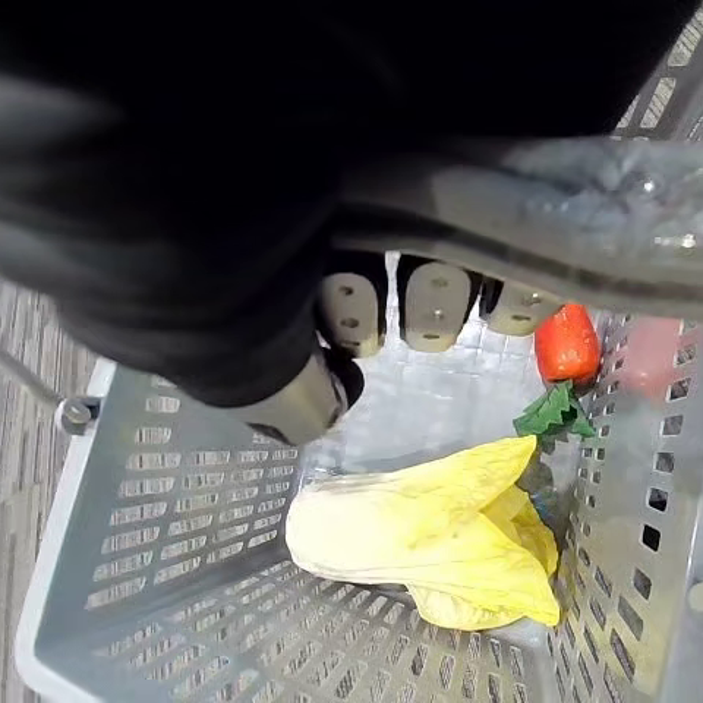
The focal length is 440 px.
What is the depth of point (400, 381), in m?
0.410
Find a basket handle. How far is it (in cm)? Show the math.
Position in the image: (633, 192)
Opposite edges: (586, 303), (591, 138)
Span in pixels = √((591 - 586)² + (303 - 138)²) = 165 px
Real span ≈ 2.0 cm
Distance = focal length · real span / span in pixels = 440 · 2.0 / 165 = 5.3 cm
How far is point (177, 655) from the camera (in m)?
0.238
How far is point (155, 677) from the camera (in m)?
0.221
